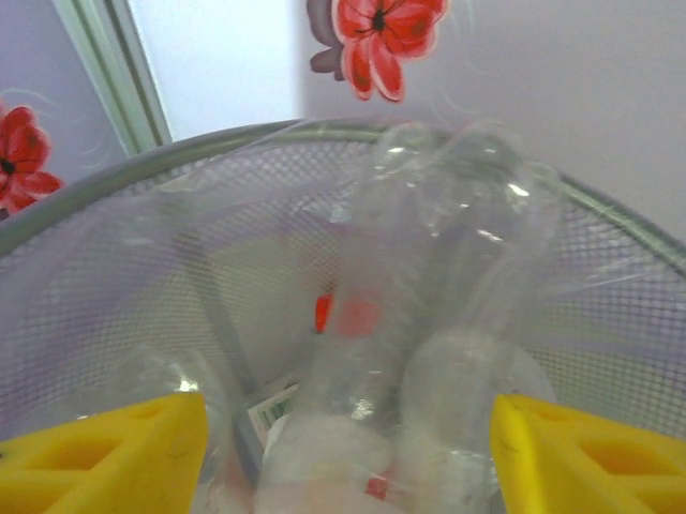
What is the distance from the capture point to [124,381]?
160mm

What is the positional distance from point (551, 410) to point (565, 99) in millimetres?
255

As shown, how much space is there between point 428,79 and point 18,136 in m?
0.293

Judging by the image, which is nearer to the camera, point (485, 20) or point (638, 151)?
point (485, 20)

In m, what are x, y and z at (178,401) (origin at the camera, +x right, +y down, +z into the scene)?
(-0.033, 0.029, 0.084)

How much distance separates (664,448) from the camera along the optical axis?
6.6cm

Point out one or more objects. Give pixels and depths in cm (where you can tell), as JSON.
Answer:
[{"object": "bin", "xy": [214, 145], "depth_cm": 14.2}, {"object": "clear bottle", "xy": [449, 245]}]

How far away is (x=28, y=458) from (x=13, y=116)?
0.318 meters

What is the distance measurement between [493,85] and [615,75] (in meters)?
0.070

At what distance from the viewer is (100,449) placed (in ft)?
0.233

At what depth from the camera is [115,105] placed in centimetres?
36.8

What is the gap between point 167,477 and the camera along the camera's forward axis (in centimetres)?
7.5

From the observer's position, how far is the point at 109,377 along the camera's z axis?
0.155 m

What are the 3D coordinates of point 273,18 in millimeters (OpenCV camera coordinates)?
(-48, -164, 288)

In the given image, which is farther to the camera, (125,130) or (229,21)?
(125,130)

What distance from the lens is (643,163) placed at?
0.953ft

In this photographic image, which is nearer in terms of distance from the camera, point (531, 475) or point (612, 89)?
point (531, 475)

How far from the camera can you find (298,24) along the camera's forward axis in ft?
0.938
